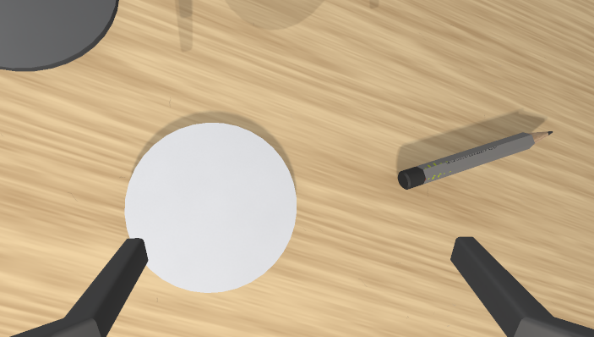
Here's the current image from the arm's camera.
the coaster near [211, 207] camera depth	0.16 m.
depth to the spot at [142, 122]	0.16 m.
spatial distance the coaster near [211, 207] to the pencil near [468, 159]	0.15 m.
measured depth of the pencil near [468, 159]	0.19 m.
